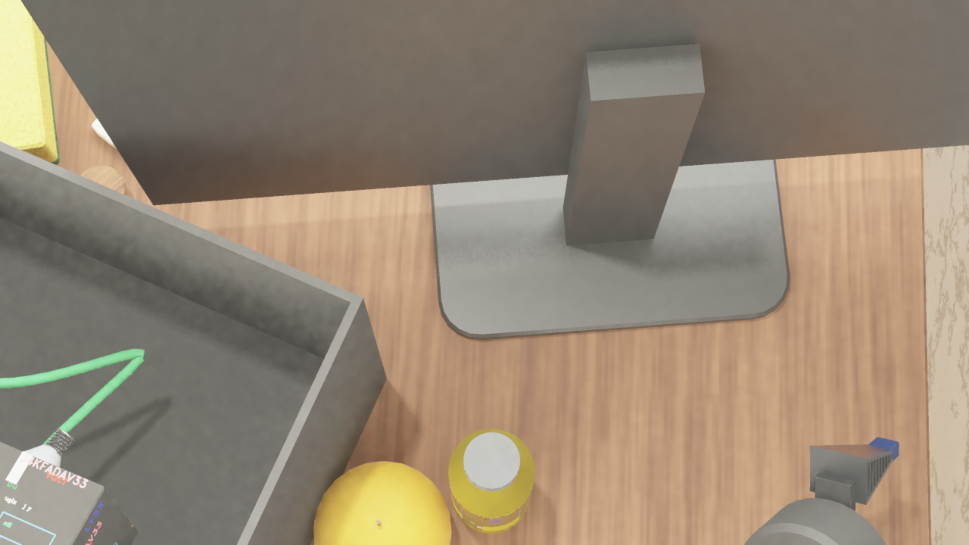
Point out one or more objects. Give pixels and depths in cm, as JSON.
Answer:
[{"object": "monitor", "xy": [528, 116], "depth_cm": 95.5}]

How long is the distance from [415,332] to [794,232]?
24.8cm

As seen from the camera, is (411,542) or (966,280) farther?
(966,280)

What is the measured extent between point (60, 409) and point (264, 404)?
125mm

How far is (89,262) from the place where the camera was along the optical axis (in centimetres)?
112.5

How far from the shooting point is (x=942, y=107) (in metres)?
0.994

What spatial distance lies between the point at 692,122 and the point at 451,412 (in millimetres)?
288

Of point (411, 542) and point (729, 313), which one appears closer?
point (411, 542)

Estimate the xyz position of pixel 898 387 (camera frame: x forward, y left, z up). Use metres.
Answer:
(1.108, -0.257, -0.071)

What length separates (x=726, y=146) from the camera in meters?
1.033

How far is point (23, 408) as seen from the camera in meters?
1.102

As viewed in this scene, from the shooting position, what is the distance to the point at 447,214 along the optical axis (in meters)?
1.125

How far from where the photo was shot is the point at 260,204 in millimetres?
1137

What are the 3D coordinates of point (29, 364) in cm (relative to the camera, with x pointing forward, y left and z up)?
(110.9, 28.2, -5.7)

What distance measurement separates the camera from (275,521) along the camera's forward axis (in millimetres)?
919

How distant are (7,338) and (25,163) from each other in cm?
22.7

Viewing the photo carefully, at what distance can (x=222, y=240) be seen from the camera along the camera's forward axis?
2.964ft

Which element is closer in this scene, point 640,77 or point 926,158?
point 640,77
